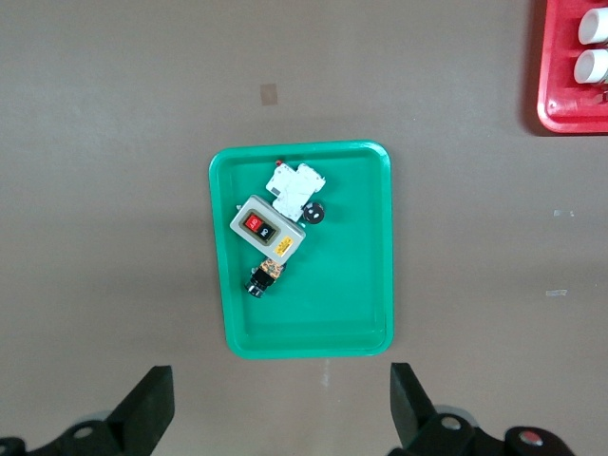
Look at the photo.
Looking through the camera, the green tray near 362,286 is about 586 mm away.
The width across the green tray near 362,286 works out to 265 mm.
